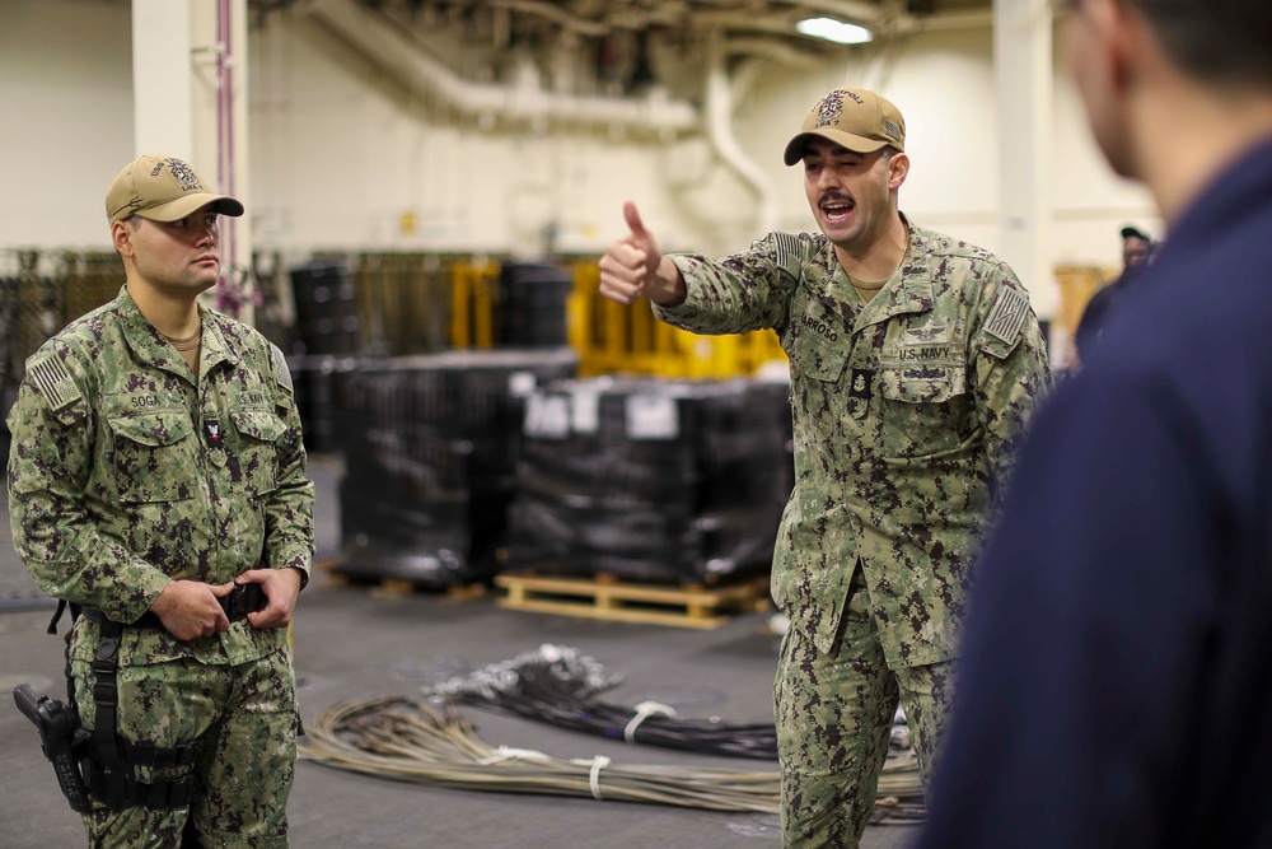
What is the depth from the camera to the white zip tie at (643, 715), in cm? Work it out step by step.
Opposite edges: (623, 737), (673, 707)
Real span across the view: about 26.0 cm
Apparent span = sqrt((673 - 623)^2 + (737 - 707)^2) = 58 px
Focal length: about 1430 px
Distance = focal length * real span / apparent span = 1430 * 26.0 / 58 = 641.0 cm
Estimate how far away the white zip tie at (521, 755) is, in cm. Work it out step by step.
Opposite edges: (480, 761), (553, 759)
Real span across the view: about 30.5 cm
Apparent span = sqrt((553 - 480)^2 + (761 - 759)^2) = 73 px
Distance = focal length * real span / apparent span = 1430 * 30.5 / 73 = 597.5 cm
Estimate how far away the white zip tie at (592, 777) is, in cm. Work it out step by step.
Opposite edges: (598, 755), (597, 800)
Real span across the view: about 17.6 cm
Apparent span = sqrt((598 - 597)^2 + (800 - 755)^2) = 45 px
Distance = focal length * real span / apparent span = 1430 * 17.6 / 45 = 559.3 cm
